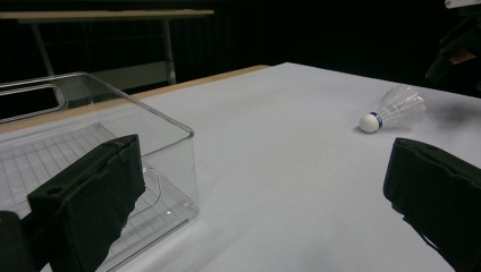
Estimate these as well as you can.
For a 100 mm opening, is the shuttlecock at (391, 109) narrow enough? True or false?
True.

The length of the shuttlecock at (391, 109) is what?
Around 78 mm.

What distance is the shuttlecock at (391, 109) from the camera at?
Around 347 mm.

